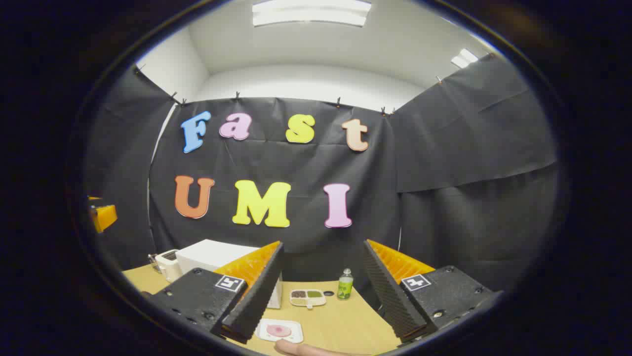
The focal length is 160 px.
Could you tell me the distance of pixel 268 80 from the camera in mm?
1423

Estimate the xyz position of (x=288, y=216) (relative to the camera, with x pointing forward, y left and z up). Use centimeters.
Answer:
(90.0, 17.3, -24.0)

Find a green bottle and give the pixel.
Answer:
(345, 284)

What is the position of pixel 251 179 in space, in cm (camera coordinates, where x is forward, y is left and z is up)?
(91.4, 40.9, 0.8)

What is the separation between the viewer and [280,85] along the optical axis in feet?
4.669

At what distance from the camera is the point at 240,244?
820mm

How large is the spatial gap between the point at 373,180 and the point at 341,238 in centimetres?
47.4

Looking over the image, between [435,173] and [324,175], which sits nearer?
[435,173]

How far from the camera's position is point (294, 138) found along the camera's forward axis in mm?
999

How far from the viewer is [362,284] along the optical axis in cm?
85.7

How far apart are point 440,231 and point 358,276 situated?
62.5 cm

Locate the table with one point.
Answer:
(345, 321)

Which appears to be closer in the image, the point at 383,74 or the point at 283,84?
the point at 283,84

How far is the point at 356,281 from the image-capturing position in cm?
85.3

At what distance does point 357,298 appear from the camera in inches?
21.34

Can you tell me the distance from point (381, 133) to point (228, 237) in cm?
135.1

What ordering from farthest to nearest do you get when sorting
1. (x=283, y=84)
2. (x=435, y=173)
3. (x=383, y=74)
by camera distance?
(x=383, y=74) > (x=283, y=84) > (x=435, y=173)

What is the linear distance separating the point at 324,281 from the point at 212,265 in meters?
0.703

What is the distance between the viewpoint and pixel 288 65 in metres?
1.550
